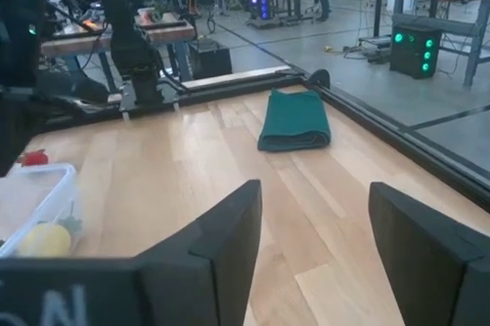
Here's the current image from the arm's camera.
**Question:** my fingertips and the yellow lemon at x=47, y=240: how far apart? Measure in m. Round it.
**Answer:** 0.31 meters

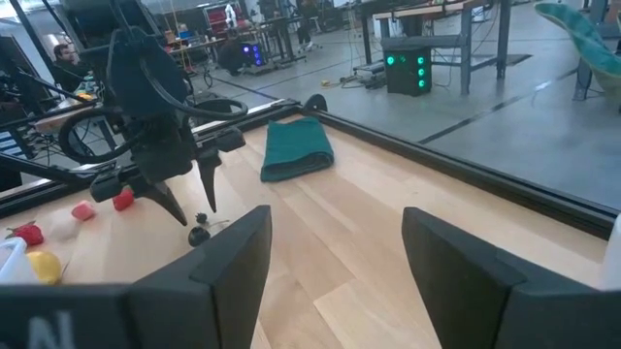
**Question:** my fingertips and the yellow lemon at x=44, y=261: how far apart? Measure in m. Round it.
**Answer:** 0.43 meters

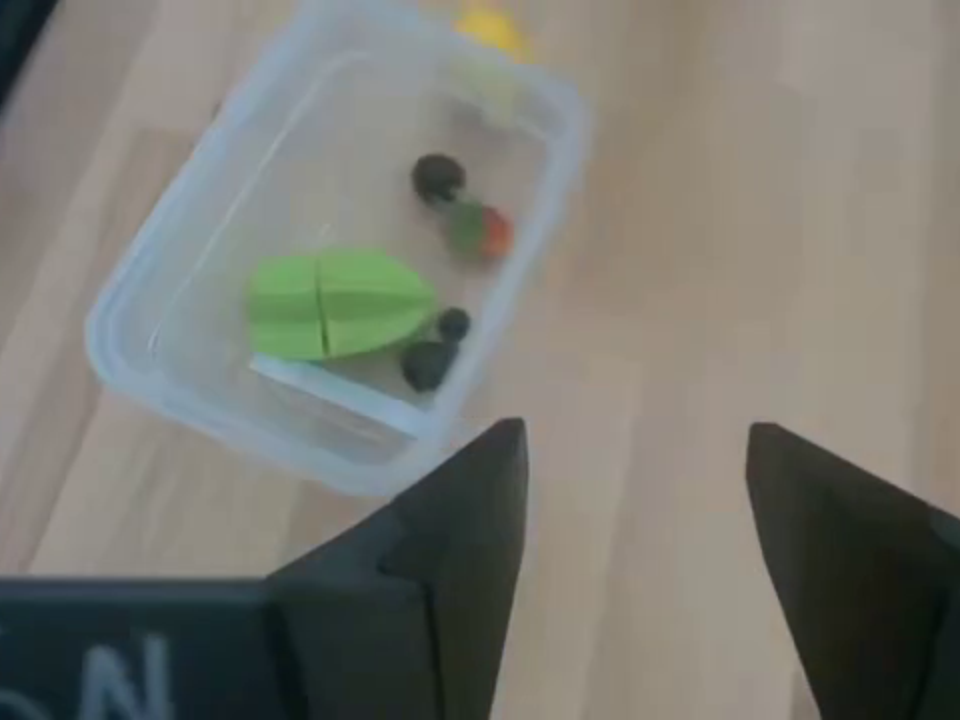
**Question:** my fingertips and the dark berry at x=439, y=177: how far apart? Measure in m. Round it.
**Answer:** 0.25 meters

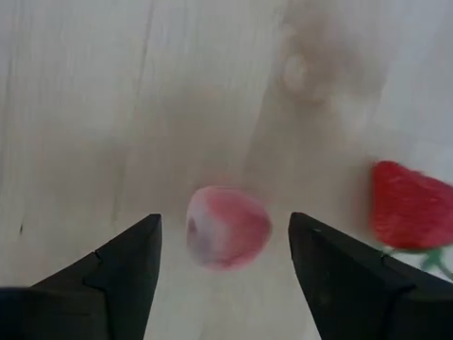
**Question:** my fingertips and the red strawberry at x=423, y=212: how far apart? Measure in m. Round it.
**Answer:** 0.07 meters

